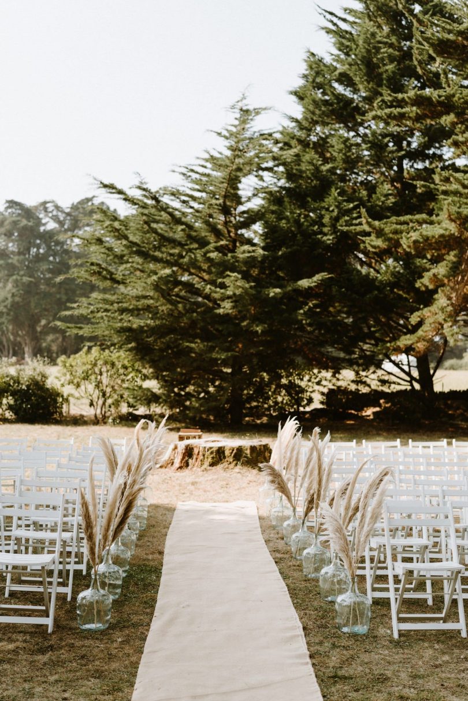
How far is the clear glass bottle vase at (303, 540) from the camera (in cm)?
638.7
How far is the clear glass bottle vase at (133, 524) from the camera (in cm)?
699.2
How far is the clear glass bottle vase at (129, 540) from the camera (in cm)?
614.1
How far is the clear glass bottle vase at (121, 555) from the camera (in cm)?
566.8
